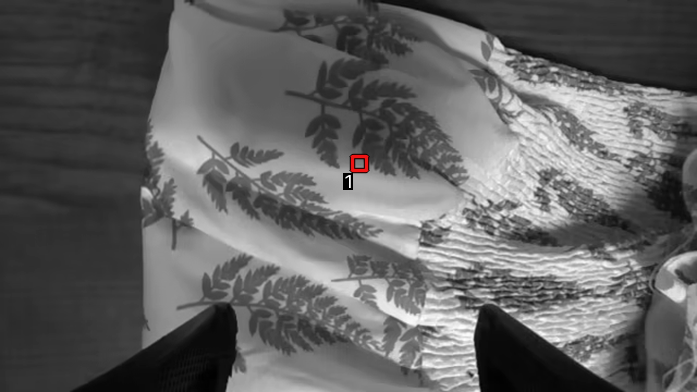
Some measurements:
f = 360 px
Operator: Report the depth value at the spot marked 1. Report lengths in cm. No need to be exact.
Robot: 16
